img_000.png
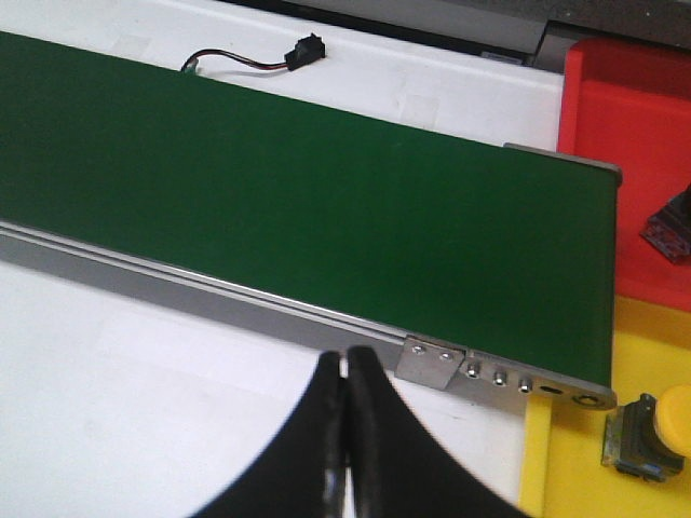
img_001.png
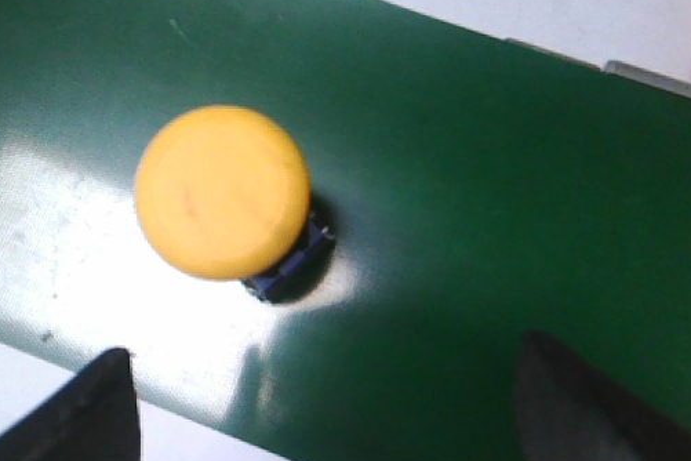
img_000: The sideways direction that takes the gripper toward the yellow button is right.
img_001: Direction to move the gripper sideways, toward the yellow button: left.
